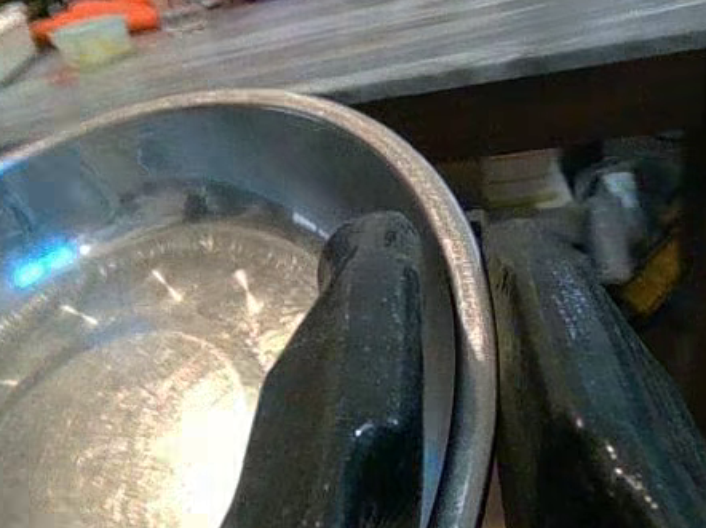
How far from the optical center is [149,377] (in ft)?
0.539

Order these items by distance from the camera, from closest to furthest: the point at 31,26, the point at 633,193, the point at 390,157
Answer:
1. the point at 390,157
2. the point at 31,26
3. the point at 633,193

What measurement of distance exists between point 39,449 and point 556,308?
5.43 inches

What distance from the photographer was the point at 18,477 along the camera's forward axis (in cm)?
15.8

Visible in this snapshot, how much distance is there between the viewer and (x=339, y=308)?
0.075m

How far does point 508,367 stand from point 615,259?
3.358 feet

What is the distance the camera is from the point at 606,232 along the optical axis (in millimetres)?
1021

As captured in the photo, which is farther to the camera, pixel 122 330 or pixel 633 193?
pixel 633 193

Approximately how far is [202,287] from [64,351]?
0.041 metres

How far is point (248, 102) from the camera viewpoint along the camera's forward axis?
0.160 m

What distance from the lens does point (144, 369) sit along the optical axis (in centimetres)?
16.6

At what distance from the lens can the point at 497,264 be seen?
0.087 metres

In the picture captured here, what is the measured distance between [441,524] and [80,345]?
0.135m

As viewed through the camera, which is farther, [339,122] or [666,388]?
[339,122]

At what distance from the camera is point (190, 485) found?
0.455 feet

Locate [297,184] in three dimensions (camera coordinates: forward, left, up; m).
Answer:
(0.163, 0.014, 0.020)

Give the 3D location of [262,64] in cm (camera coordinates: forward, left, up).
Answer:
(61.9, 8.6, 19.3)

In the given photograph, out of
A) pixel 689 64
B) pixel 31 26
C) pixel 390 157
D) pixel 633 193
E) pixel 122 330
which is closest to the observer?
pixel 390 157

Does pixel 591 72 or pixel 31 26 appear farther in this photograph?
pixel 31 26

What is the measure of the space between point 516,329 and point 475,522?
0.86 inches

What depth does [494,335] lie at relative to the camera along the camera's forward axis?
0.277 feet

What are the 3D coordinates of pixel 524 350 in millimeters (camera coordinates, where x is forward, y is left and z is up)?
(71, -19, -9)

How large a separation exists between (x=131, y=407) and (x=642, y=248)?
1004 mm
